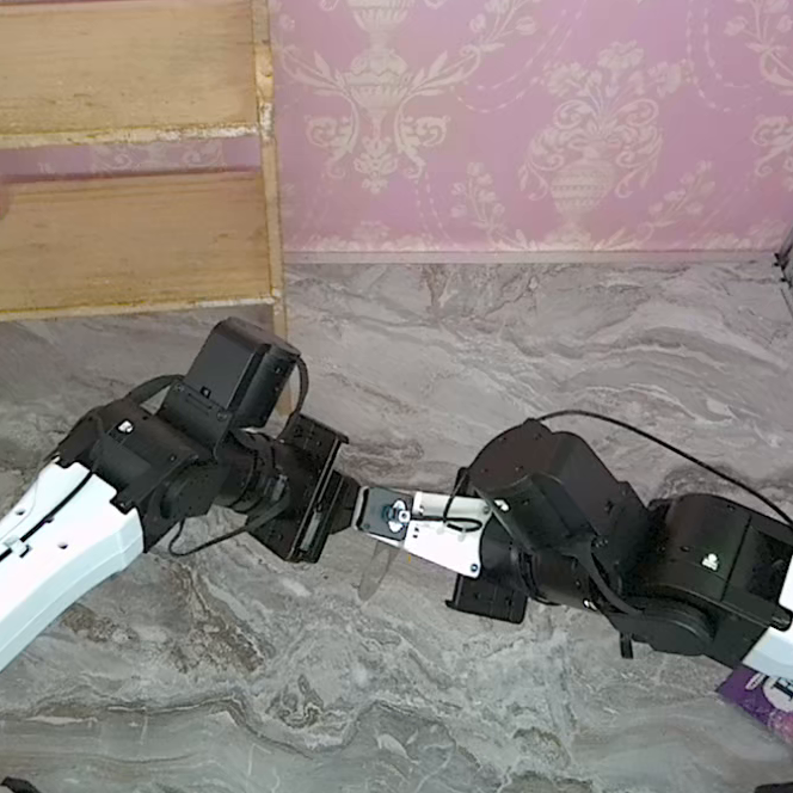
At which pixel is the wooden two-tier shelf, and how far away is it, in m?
(60, 159), 1.157 m
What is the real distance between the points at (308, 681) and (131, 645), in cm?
18.1
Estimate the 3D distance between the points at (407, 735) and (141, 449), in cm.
46.9
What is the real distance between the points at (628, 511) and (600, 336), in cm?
66.4
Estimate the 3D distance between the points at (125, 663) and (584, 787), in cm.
44.6
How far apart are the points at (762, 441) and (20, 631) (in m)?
0.886
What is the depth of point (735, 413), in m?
1.070
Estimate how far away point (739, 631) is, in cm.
46.3
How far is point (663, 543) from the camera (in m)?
0.496
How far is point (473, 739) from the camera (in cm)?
82.9
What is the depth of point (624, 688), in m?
0.860
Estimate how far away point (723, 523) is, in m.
0.489
